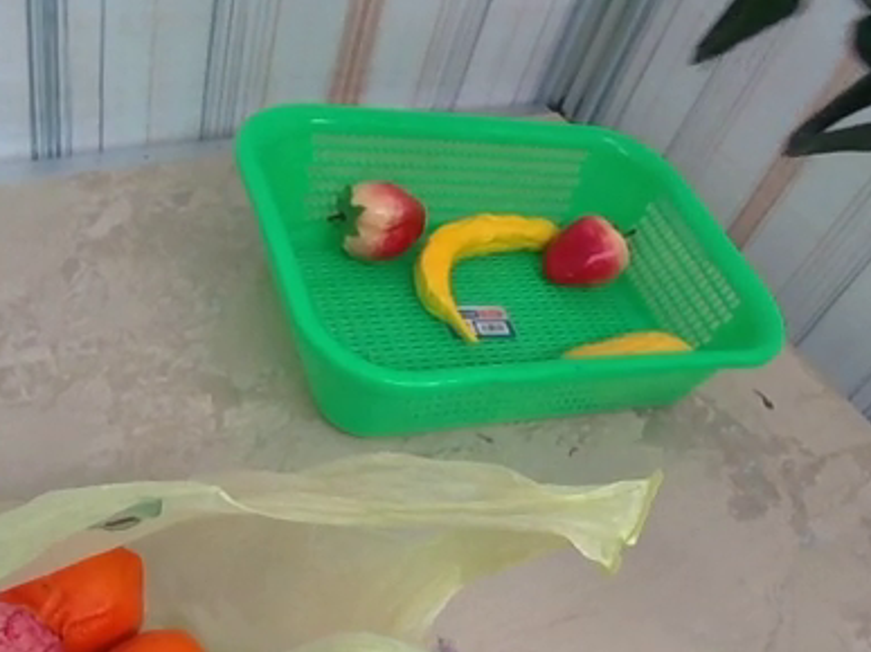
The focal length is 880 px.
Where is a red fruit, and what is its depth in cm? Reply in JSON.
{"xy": [588, 252], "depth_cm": 71.2}
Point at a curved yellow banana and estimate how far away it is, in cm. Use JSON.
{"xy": [491, 232], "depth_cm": 70.7}
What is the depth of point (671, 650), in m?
0.551
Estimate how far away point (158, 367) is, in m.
0.558
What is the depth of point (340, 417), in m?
0.550
